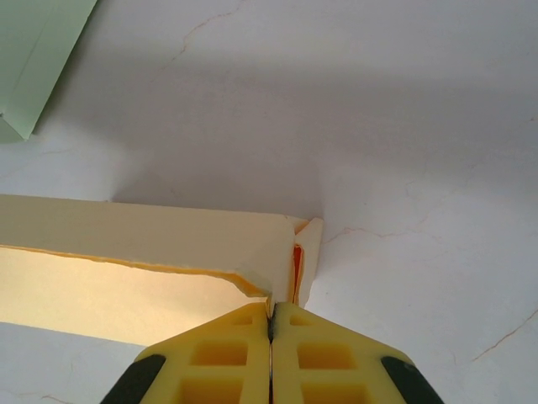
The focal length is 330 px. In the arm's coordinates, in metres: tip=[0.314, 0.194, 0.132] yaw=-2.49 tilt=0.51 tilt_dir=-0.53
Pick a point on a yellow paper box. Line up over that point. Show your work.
Yellow paper box: pixel (76, 278)
Spot straight below the gripper: (307, 260)
Error right in the image ≈ -0.065 m
Error up in the image ≈ 0.008 m (measured parallel to the ground, though from here the point appears below the landing spot)
Image right, in the arm's axes = (cos(yaw), sin(yaw)) = (cos(-2.49), sin(-2.49)) = (-0.795, -0.606)
Image up, in the arm's axes = (-sin(yaw), cos(yaw)) = (0.606, -0.795)
Move = error right · image right + error up · image up = -0.065 · (-0.795, -0.606) + 0.008 · (0.606, -0.795) = (0.057, 0.033) m
Target = tip + move = (0.314, 0.194) + (0.057, 0.033) = (0.371, 0.227) m
Distance to move = √(0.057² + 0.033²) = 0.066 m
Lined up before moving (within 0.02 m)? 0.066 ≥ 0.02, so no
